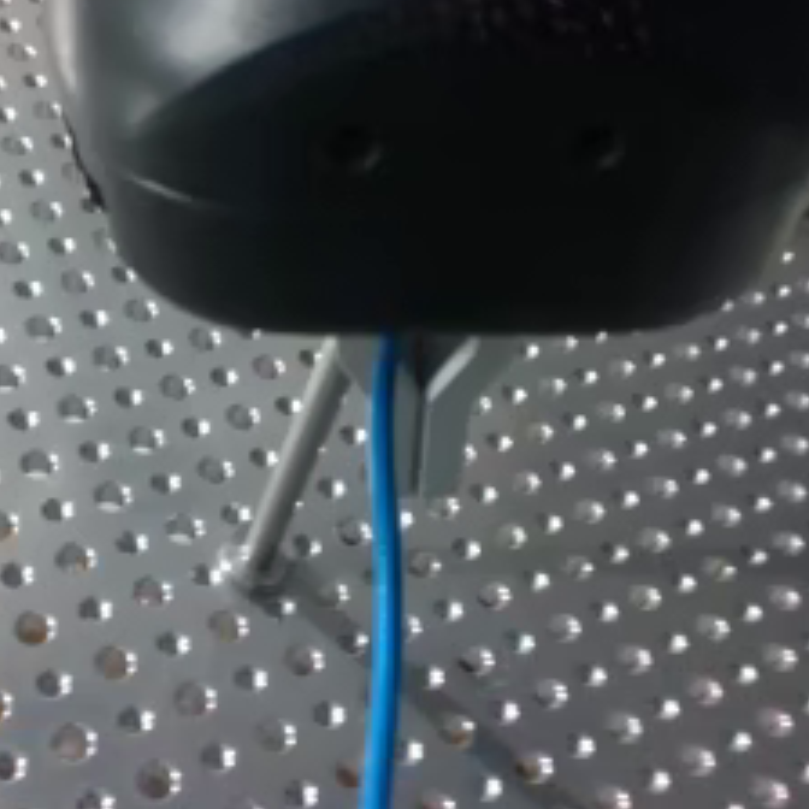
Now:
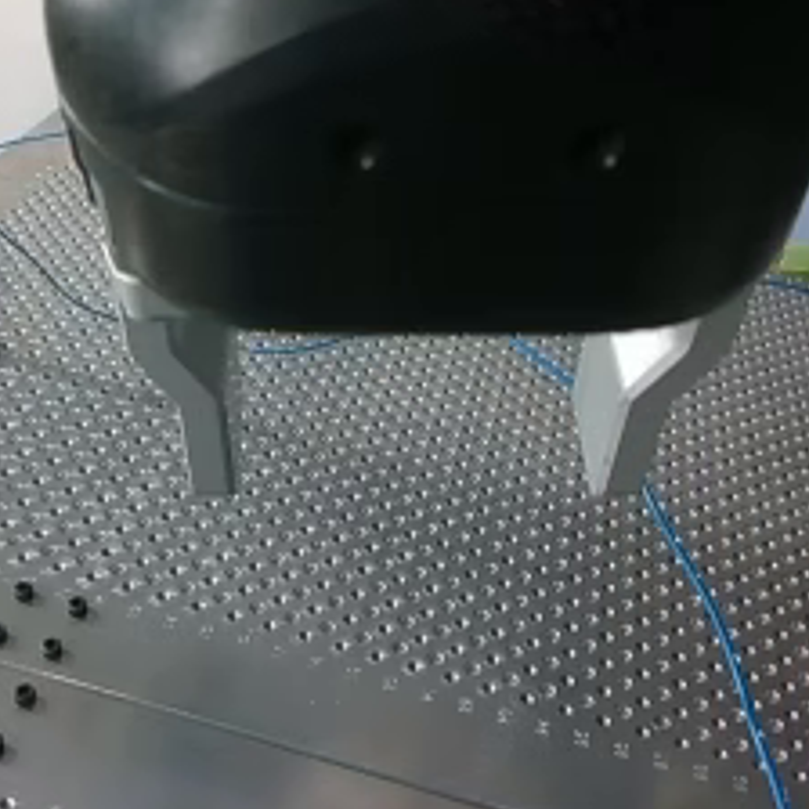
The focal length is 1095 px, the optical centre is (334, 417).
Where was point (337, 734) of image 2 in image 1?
out of view
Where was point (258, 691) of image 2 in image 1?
out of view
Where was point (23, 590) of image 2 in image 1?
out of view
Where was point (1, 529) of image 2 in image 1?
out of view
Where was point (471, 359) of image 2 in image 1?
out of view
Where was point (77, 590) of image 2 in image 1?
out of view
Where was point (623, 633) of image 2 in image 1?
out of view
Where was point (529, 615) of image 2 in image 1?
out of view
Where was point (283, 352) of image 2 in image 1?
out of view
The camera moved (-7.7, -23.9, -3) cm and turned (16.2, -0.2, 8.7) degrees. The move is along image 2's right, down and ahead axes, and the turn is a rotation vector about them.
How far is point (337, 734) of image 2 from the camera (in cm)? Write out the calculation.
In image 1: out of view, so can't triangulate
Depth ≈ 53.6 cm
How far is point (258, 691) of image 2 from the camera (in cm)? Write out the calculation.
In image 1: out of view, so can't triangulate
Depth ≈ 54.8 cm
